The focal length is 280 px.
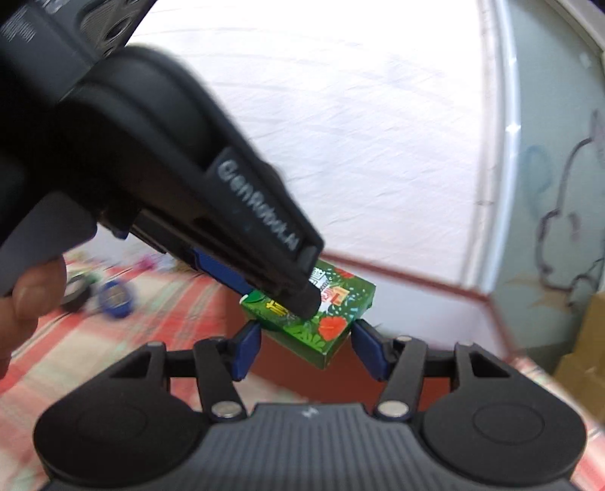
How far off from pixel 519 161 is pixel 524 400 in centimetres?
77.0

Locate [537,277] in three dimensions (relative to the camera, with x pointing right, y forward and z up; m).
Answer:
(0.695, 0.652, -0.045)

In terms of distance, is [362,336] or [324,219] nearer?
[362,336]

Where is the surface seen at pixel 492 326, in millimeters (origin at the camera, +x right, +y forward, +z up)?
(203, 259, -72)

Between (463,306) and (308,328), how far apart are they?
284mm

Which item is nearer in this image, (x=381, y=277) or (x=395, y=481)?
(x=395, y=481)

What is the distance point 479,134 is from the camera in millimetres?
546

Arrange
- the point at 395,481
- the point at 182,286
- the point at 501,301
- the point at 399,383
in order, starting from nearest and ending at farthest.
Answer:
1. the point at 395,481
2. the point at 399,383
3. the point at 182,286
4. the point at 501,301

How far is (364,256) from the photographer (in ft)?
1.93

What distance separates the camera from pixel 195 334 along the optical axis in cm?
33.1

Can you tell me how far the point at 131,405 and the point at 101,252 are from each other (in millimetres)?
613

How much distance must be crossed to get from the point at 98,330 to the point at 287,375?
0.26m

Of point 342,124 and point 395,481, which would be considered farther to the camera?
point 342,124

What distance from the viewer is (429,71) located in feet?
1.63

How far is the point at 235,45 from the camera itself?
0.44 metres

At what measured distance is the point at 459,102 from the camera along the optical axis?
522mm

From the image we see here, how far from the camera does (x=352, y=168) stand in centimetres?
54.0

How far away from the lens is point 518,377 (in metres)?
0.06

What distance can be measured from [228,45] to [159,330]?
0.56 metres

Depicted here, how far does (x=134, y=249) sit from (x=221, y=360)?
54.5 centimetres

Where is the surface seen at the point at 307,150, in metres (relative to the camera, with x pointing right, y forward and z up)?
(-0.005, 0.522, 0.218)

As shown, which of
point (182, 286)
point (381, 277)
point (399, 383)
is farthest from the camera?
point (182, 286)

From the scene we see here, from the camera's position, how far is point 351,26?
45.4 centimetres
